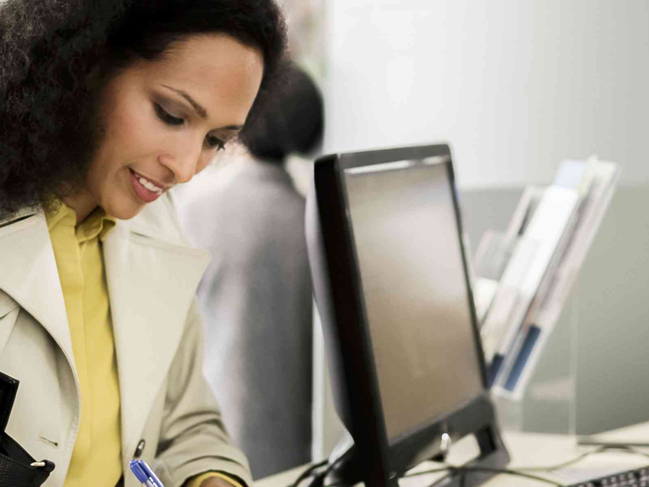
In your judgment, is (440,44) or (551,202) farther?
(440,44)

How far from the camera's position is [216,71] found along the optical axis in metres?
1.57

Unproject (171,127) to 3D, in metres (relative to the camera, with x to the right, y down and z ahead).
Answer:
(-0.17, -0.13, 1.57)

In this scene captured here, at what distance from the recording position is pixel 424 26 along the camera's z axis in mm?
3069

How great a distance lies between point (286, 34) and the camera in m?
1.72

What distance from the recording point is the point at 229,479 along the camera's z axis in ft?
5.64

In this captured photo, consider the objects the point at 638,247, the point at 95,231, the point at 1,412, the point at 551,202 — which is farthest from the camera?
the point at 638,247

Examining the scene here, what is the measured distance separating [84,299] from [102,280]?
1.7 inches

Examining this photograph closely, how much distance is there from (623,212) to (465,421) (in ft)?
3.25

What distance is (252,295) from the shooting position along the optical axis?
3.06 m

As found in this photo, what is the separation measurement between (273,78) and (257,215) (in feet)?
4.18

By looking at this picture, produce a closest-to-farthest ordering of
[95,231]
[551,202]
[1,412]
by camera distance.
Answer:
[1,412] → [95,231] → [551,202]

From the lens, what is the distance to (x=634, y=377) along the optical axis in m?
2.90

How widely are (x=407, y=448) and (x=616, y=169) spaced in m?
0.77

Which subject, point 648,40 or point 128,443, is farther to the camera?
point 648,40

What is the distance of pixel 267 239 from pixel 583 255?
923 millimetres

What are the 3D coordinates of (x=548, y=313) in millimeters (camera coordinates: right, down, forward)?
(366, 114, 2284)

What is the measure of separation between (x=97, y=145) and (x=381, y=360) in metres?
0.43

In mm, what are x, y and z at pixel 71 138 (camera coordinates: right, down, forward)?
(-285, -118, 1562)

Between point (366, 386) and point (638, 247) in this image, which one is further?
point (638, 247)

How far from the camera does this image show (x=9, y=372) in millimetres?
1450

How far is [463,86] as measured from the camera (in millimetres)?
3036

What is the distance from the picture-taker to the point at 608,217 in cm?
285
